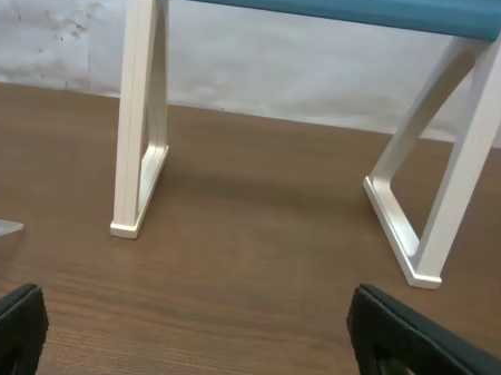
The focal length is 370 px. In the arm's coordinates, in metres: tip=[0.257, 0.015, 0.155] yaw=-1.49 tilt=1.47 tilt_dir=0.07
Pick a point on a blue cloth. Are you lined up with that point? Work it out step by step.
Blue cloth: pixel (448, 3)
Going straight down, the gripper lands: below the picture
Gap right in the picture ≈ 0.173 m
Gap up in the picture ≈ 0.226 m
Picture right, in the arm's axes = (cos(yaw), sin(yaw)) = (cos(-1.49), sin(-1.49)) = (0.081, -0.997)
Picture up, in the arm's axes = (-sin(yaw), cos(yaw)) = (0.997, 0.081)
Move = gap right × picture right + gap up × picture up = 0.173 × (0.081, -0.997) + 0.226 × (0.997, 0.081) = (0.239, -0.154) m
New position = tip + move = (0.257, 0.015) + (0.239, -0.154) = (0.496, -0.139) m
Length of the move = √(0.239² + (-0.154)²) = 0.284 m
Lined up (within 0.02 m)? 0.284 ≥ 0.02, so no
